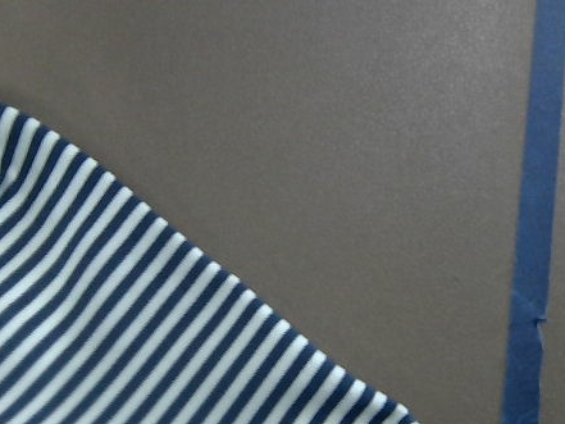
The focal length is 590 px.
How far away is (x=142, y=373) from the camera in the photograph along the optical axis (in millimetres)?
160

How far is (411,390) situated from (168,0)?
13.4cm

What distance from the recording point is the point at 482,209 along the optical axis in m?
0.165

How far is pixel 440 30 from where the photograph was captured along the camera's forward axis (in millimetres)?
174

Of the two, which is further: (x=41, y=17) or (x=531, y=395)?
(x=41, y=17)

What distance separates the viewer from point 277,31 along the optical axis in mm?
178

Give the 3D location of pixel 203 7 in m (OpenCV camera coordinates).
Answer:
(-0.024, -0.062, 0.181)

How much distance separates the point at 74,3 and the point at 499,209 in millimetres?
141

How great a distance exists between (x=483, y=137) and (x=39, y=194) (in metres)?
0.126

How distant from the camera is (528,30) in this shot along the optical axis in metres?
0.172

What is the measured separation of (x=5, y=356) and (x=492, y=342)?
0.129 m

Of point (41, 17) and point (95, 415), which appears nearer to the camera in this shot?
point (95, 415)

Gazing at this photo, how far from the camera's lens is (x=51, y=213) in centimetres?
16.8

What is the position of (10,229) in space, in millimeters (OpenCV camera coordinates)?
(-74, 5, 168)

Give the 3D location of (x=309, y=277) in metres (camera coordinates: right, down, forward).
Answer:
(0.008, 0.018, 0.165)

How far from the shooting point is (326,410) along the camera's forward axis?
15.5cm

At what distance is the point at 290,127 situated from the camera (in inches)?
6.81

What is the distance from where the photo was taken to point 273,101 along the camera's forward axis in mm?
175

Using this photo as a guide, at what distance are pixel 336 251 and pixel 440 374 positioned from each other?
1.71 inches
